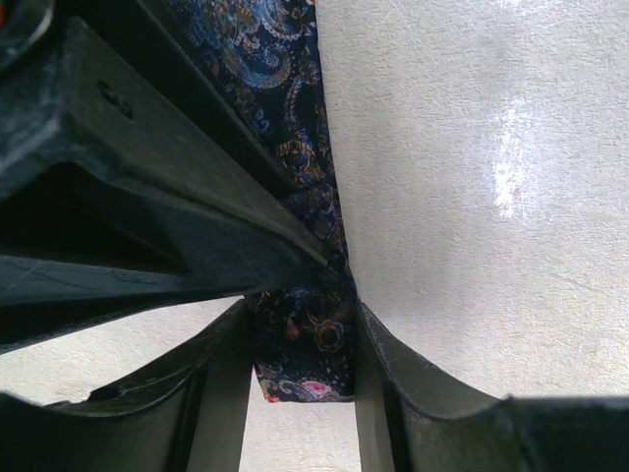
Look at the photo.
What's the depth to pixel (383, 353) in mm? 93
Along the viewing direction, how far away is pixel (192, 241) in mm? 84
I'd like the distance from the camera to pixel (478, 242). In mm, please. 137
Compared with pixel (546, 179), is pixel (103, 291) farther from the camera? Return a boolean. False
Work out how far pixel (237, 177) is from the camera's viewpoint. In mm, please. 91
